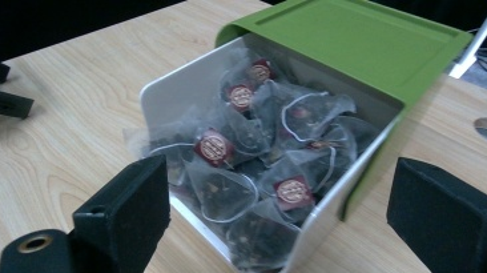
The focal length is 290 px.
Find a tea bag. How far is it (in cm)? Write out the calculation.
Pixel: (261, 236)
Edges: (235, 266), (282, 221)
Apparent size = sqrt((282 - 235)**2 + (266 - 221)**2) = 65 px
True size ~ 3.7 cm
Distance from the camera = focal length * true size / apparent size = 290 * 3.7 / 65 = 16.5 cm
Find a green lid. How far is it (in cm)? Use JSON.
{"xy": [383, 45], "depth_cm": 20.6}
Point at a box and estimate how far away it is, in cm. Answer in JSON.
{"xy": [361, 48], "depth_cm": 20.1}
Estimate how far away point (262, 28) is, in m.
0.213
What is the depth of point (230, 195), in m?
0.180
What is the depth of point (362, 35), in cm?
21.7
